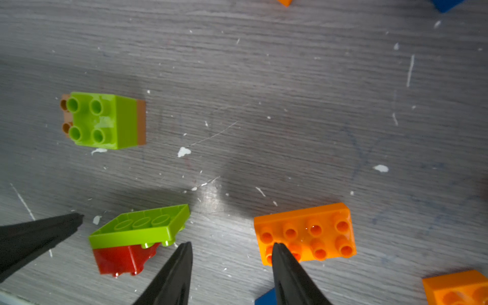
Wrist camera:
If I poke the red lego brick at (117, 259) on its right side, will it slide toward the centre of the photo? no
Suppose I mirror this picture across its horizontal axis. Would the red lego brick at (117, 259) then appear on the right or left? left
